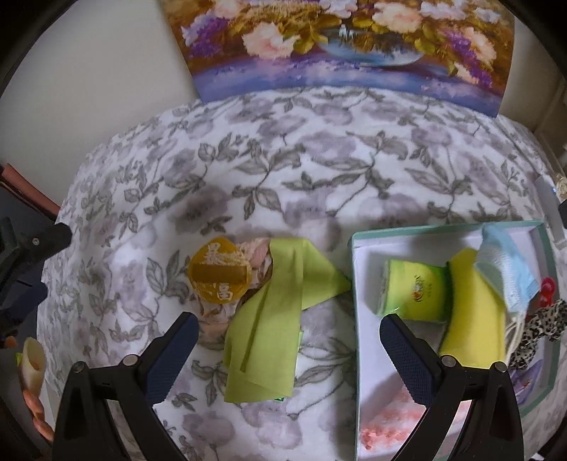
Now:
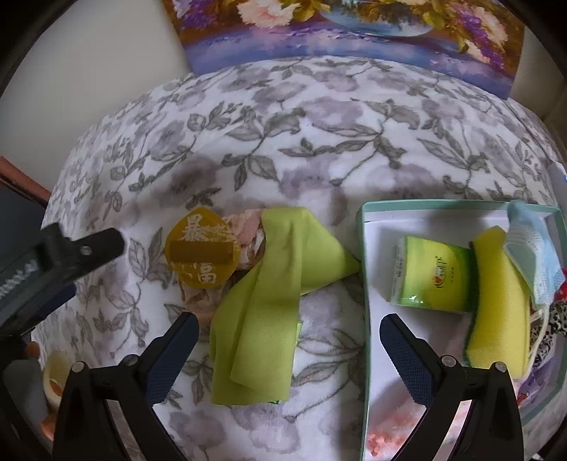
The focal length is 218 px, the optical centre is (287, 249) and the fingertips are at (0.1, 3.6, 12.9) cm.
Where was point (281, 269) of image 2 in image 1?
[285, 288]
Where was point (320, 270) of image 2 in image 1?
[318, 288]
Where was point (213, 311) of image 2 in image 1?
[228, 323]
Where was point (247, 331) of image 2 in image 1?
[258, 339]
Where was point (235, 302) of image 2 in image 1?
[248, 315]
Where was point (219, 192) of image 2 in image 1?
[230, 220]
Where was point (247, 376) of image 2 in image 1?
[257, 375]
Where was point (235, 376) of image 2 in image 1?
[247, 376]
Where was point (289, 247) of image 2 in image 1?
[292, 270]
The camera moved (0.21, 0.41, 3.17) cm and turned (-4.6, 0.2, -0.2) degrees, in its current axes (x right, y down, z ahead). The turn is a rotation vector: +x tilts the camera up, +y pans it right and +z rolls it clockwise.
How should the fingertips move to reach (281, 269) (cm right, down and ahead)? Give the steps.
Same point in image 1: (285, 288)
Lens distortion: small
Corrected for the turn = (285, 288) rotated by (4.6, -0.2, 0.2) degrees = (284, 270)
Shift in x = 284 - 281 = 3 px, too small to triangulate
Depth by eye ≈ 13.3 cm
Right of the camera = (x - centre x) * depth / focal length = (281 - 287) * 13.3 / 218 = -0.4 cm
Down from the camera = (y - centre y) * depth / focal length = (269 - 249) * 13.3 / 218 = 1.2 cm
Offset = (right, down, depth) - fingertips = (-0.4, 1.2, 13.3) - (0.1, 3.6, 12.9) = (-0.5, -2.4, 0.4) cm
Between the fingers? no
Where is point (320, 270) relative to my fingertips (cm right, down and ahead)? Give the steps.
Same point in image 1: (318, 288)
Lens distortion: small
Corrected for the turn = (318, 288) rotated by (4.6, -0.2, 0.2) degrees = (317, 270)
Shift in x = 317 - 320 = -3 px, too small to triangulate
Depth by eye ≈ 13.6 cm
Right of the camera = (x - centre x) * depth / focal length = (320 - 287) * 13.6 / 218 = 2.1 cm
Down from the camera = (y - centre y) * depth / focal length = (270 - 249) * 13.6 / 218 = 1.3 cm
Offset = (right, down, depth) - fingertips = (2.1, 1.3, 13.6) - (0.1, 3.6, 12.9) = (2.0, -2.3, 0.7) cm
Between the fingers? no
